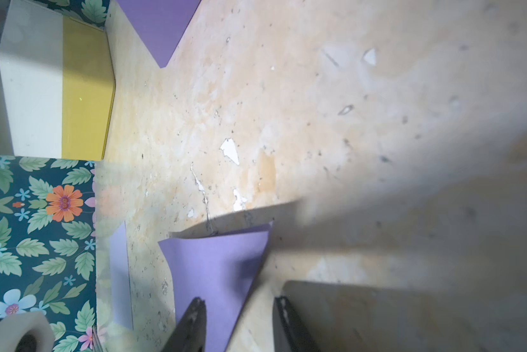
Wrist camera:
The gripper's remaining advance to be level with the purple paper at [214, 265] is 4.0 cm.
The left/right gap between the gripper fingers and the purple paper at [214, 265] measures 1.3 cm to the left.
